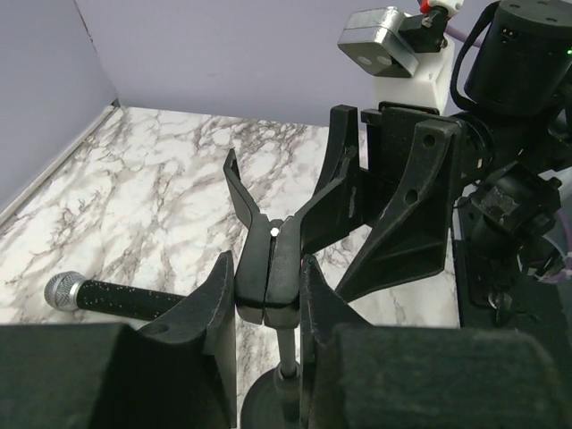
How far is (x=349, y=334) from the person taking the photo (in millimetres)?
39

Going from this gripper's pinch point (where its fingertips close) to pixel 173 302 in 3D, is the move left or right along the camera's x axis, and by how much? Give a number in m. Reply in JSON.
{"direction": "left", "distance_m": 0.137}

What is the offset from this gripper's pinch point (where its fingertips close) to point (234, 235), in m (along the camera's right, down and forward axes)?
(-0.078, 0.007, 0.397)

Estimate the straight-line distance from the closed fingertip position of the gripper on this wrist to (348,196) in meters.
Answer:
0.138

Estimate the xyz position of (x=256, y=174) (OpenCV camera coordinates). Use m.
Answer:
(-0.058, -0.080, 0.637)

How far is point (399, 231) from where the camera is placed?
0.214 m

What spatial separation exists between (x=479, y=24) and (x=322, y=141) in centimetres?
45.5

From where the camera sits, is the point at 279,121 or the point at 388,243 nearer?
the point at 388,243

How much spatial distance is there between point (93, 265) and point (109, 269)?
0.027 m

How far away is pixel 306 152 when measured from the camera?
67.5 cm

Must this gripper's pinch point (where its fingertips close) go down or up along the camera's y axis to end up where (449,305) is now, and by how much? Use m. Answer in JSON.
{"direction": "down", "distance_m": 0.095}

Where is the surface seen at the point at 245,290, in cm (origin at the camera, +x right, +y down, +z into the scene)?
(-1.5, 2.5, 12.3)

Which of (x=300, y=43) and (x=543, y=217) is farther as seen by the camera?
(x=300, y=43)

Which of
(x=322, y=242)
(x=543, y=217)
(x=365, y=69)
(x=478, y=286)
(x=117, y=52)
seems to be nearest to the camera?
(x=365, y=69)

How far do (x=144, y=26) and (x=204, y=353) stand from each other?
2.571 feet

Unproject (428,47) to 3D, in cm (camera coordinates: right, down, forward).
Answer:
(8.2, -10.0, 20.3)

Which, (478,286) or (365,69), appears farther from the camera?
(478,286)

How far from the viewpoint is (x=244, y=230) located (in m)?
0.552

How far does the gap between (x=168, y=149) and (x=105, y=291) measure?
0.339 metres

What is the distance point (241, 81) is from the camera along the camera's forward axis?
2.390 ft

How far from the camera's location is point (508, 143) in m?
0.268

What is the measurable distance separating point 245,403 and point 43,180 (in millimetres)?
557

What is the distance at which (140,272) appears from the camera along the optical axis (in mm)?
504

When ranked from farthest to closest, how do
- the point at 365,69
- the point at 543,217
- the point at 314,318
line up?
the point at 543,217 > the point at 365,69 > the point at 314,318

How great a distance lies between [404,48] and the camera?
20.6 centimetres

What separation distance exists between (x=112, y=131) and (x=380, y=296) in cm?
63.3

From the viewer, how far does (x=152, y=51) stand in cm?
72.3
